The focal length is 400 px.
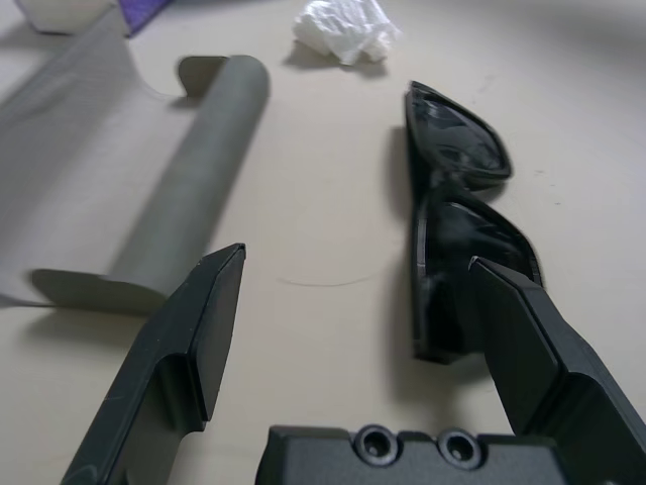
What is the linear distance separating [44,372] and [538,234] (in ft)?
0.683

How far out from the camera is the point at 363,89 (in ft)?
0.836

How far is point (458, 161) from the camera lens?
0.181 m

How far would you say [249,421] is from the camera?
13.3 centimetres

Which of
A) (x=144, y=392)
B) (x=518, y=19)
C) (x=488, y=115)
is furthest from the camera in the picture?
(x=518, y=19)

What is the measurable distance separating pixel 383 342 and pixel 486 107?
16.4cm

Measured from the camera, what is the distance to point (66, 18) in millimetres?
308

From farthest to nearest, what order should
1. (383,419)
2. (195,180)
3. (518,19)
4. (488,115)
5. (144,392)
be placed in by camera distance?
(518,19)
(488,115)
(195,180)
(383,419)
(144,392)

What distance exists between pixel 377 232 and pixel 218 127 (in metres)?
0.092

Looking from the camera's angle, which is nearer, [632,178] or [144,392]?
[144,392]

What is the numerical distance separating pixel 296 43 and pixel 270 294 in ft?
0.715

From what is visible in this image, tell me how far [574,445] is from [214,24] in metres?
0.363

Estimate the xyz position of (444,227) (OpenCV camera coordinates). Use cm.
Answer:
(4.7, -0.6, 15.2)

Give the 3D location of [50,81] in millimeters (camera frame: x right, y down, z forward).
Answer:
(-122, -73, 177)

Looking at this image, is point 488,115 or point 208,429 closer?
point 208,429

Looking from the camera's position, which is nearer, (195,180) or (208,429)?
(208,429)

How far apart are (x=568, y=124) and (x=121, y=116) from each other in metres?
0.256

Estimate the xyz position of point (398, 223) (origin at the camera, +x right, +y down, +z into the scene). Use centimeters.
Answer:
(3.5, -0.9, 18.3)

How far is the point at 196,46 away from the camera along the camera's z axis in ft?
0.999

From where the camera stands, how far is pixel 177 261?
0.492 ft

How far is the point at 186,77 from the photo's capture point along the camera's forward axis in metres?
0.245

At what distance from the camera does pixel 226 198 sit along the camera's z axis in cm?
19.1

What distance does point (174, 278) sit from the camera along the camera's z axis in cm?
14.7
